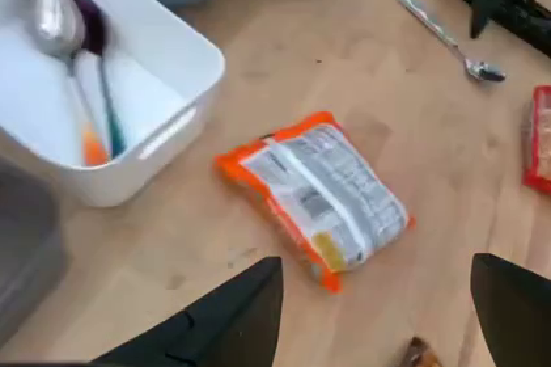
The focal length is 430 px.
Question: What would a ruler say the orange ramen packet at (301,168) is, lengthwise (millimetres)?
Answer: 138

